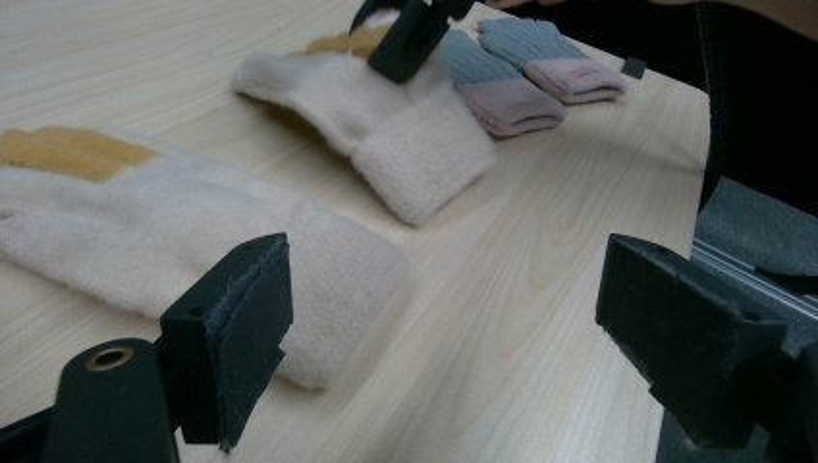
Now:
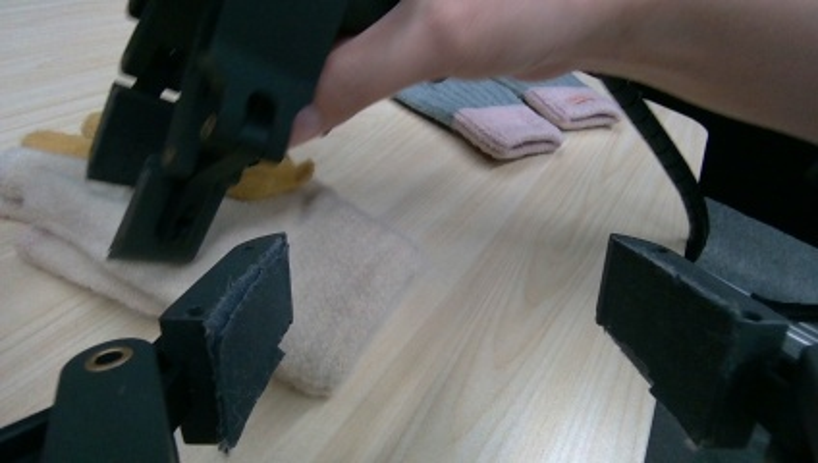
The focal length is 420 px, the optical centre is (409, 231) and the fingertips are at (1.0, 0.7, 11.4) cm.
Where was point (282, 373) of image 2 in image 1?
[280, 369]
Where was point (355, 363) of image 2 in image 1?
[354, 355]
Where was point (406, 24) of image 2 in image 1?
out of view
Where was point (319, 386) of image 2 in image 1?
[316, 380]
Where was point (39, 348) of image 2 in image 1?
[19, 348]
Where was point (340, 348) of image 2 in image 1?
[337, 340]
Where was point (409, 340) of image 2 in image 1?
[410, 329]
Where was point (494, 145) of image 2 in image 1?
[494, 122]
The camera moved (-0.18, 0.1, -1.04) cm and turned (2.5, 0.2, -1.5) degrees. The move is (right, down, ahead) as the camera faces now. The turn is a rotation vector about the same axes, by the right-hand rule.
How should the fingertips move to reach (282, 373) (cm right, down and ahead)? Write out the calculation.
In image 1: (280, 369)
Lens distortion: small, but the parallax is too slight for a reliable depth
Depth by eye ≈ 15.6 cm
Right of the camera = (x − centre x) × depth ÷ focal length = (282 − 409) × 15.6 ÷ 420 = -4.7 cm
Down from the camera = (y − centre y) × depth ÷ focal length = (373 − 231) × 15.6 ÷ 420 = 5.3 cm
From the fingertips = (right, down, depth) − fingertips = (-4.7, 5.3, 15.6) − (1.0, 0.7, 11.4) = (-5.7, 4.6, 4.2) cm
Would the fingertips close on that exact spot? no
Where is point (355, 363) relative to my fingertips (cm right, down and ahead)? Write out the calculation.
In image 1: (354, 355)
Lens distortion: small
With the camera's turn undone = (354, 355) rotated by (-2.5, -0.2, 1.5) degrees = (348, 374)
Parallax in y = 374 − 363 = 11 px
Pixels from centre = 374 − 231 = 143 px
Depth = (focal length × move down − pixels from centre × move ahead) ÷ parallax = (420 × 0.1 − 143 × (-1.04)) ÷ 11 = (42 − (-148.72)) ÷ 11 = 190.72 ÷ 11 = 17.3 cm
Right of the camera = (x − centre x) × depth ÷ focal length = (355 − 409) × 17.3 ÷ 420 = -2.2 cm
Down from the camera = (y − centre y) × depth ÷ focal length = (363 − 231) × 17.3 ÷ 420 = 5.4 cm
From the fingertips = (right, down, depth) − fingertips = (-2.2, 5.4, 17.3) − (1.0, 0.7, 11.4) = (-3.2, 4.7, 5.9) cm
Would the fingertips close on that exact spot? no
